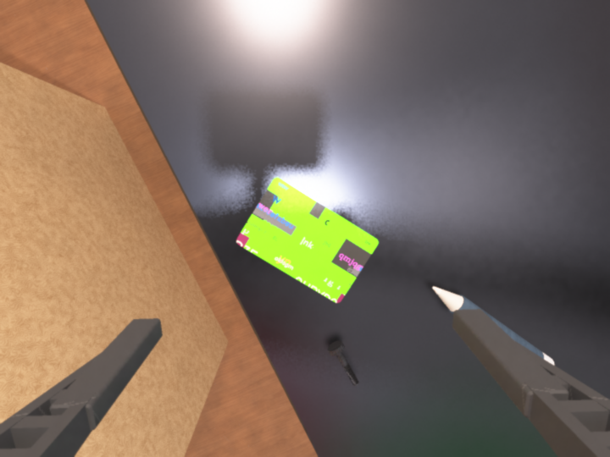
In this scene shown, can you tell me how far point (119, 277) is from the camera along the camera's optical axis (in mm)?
769

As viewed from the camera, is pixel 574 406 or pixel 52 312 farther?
pixel 52 312

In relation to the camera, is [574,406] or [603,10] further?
[603,10]

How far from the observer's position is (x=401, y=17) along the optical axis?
229 millimetres

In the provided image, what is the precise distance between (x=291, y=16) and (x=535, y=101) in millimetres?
175

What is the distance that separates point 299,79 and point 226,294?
1055 mm

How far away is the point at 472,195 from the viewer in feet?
0.81

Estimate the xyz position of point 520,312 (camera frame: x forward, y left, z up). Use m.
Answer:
(0.258, -0.160, -0.062)

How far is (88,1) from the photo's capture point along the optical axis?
22.0 centimetres

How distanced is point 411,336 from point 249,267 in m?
0.13

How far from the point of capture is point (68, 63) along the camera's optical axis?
1.09 m

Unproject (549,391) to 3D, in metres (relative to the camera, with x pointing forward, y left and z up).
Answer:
(0.081, -0.057, -0.038)

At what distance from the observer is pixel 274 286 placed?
0.25m

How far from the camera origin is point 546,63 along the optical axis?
237mm

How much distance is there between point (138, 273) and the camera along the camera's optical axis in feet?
2.79

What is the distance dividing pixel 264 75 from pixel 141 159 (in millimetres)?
1039

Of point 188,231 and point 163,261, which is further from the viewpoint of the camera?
point 188,231

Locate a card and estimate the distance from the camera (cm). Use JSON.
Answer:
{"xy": [307, 240], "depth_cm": 24.4}
